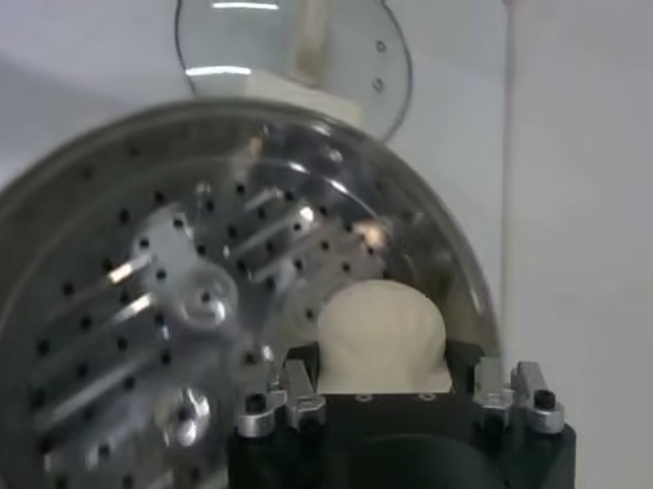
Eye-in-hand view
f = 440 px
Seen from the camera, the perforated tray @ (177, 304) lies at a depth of 29 centimetres.
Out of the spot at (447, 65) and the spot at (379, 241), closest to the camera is the spot at (379, 241).
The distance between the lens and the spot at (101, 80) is 47 centimetres.
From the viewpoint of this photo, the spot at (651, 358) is 35 centimetres away.
